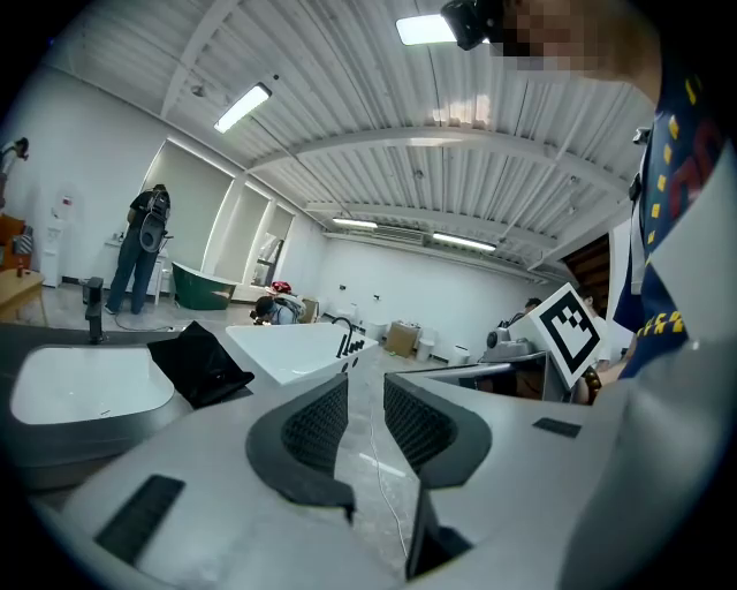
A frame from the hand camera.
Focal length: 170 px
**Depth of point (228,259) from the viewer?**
Looks like 3.19 meters.

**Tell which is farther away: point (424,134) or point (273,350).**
Point (424,134), by depth.

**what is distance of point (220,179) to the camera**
Close to 2.47 meters.

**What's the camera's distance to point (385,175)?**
Its depth is about 2.44 meters.

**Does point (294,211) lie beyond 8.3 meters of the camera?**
No.

